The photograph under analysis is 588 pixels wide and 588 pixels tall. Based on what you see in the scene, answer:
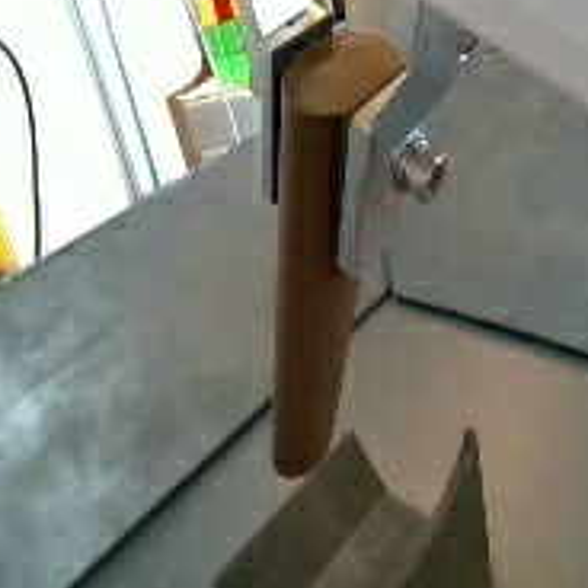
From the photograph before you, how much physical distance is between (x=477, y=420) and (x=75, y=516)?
0.311m

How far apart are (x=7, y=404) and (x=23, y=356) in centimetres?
3.3

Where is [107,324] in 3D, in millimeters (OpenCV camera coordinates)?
(-166, 20, 444)

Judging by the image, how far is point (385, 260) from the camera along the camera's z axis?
555 mm

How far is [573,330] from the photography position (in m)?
0.390

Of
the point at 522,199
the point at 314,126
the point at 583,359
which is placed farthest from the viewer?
the point at 522,199

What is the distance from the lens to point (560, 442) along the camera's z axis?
33.4 cm

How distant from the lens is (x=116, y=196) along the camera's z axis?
574 mm

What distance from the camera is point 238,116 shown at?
4.028ft

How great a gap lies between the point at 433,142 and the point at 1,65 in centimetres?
45.0

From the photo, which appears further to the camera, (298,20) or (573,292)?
(573,292)

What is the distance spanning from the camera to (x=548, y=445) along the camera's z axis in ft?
1.103

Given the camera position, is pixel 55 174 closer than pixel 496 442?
No

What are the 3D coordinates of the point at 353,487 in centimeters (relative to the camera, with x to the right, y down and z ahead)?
(4.0, 9.7, 33.3)

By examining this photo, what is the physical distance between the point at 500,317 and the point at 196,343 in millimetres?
273

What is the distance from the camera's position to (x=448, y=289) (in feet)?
1.595

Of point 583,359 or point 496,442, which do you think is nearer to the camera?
point 496,442

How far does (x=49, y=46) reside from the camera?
1.750 ft

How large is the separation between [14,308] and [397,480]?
0.337 m

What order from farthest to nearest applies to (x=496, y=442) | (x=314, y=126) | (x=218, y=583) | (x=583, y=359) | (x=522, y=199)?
(x=522, y=199) > (x=583, y=359) > (x=496, y=442) > (x=218, y=583) > (x=314, y=126)

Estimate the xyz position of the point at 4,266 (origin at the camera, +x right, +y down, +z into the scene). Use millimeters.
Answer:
(-282, -20, 486)

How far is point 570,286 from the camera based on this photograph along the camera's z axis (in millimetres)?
400

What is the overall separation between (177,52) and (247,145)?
0.127 m
